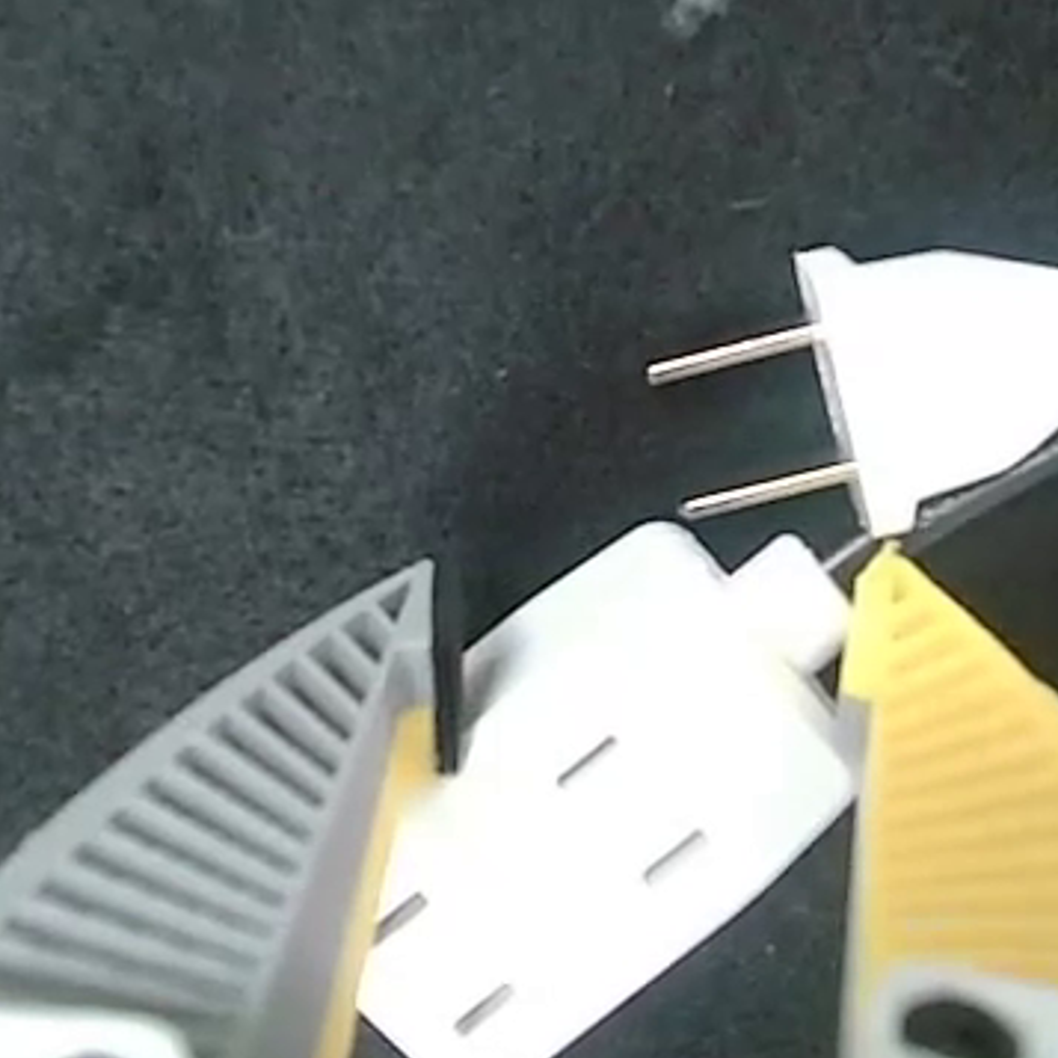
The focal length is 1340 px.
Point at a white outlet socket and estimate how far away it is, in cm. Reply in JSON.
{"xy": [611, 804], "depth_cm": 11.7}
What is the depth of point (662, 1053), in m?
0.14
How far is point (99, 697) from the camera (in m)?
0.14
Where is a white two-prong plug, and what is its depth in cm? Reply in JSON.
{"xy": [952, 360], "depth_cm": 11.1}
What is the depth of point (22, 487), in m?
0.13
